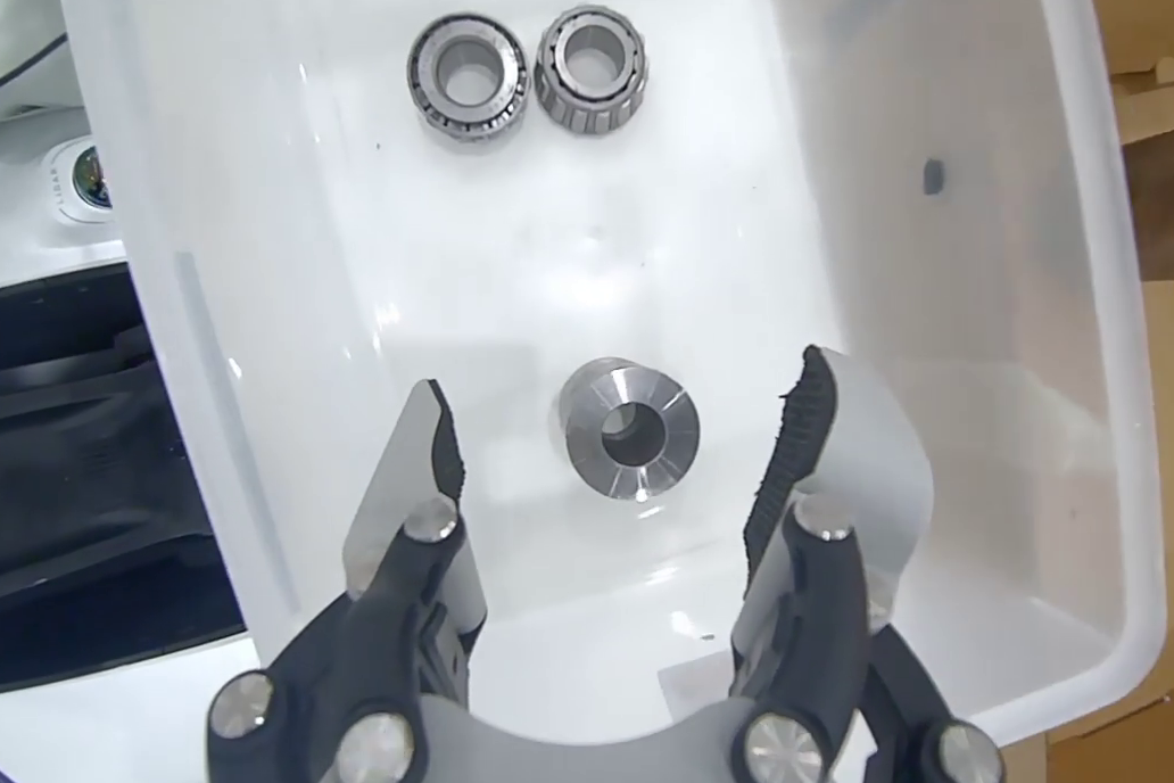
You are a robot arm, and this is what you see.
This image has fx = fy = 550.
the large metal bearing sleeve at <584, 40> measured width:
4 cm
